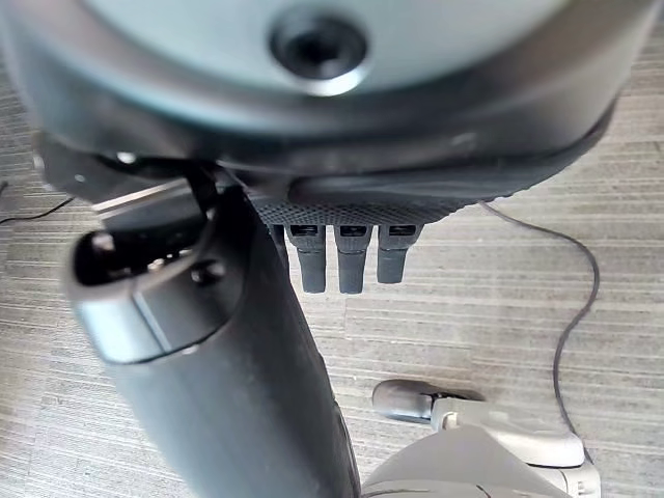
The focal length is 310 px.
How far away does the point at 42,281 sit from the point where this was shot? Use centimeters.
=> ~85.7 cm
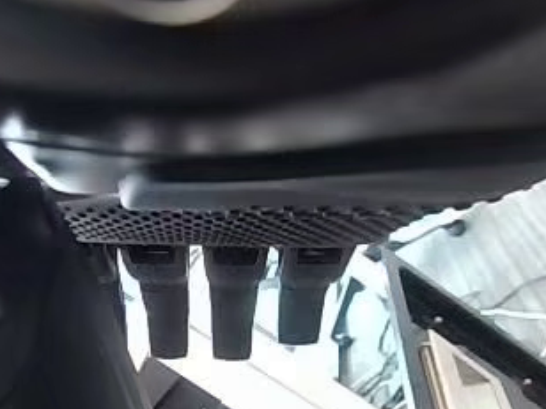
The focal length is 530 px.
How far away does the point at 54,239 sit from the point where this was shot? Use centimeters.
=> ~6.2 cm
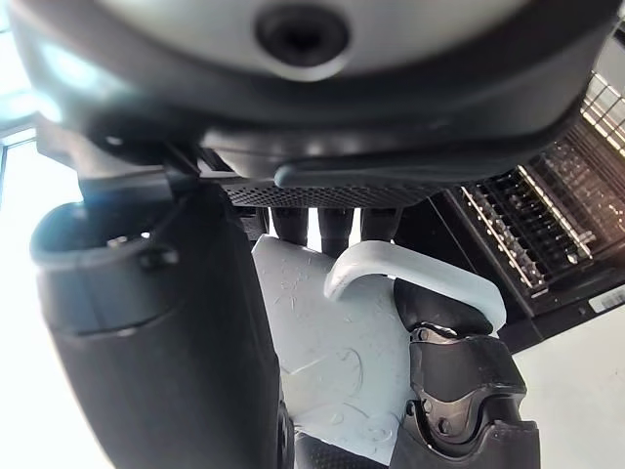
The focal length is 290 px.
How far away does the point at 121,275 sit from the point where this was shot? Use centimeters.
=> ~5.0 cm
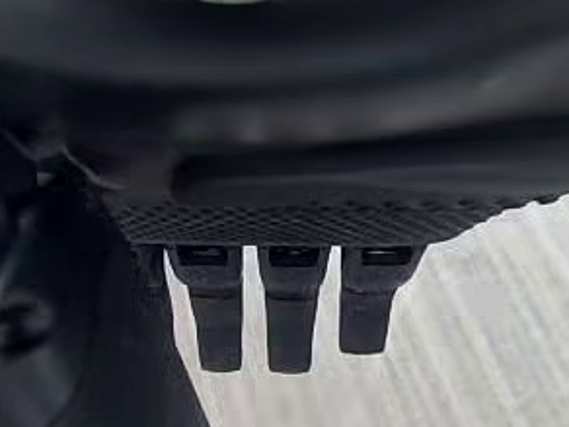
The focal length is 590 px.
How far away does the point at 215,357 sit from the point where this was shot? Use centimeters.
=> ~15.9 cm
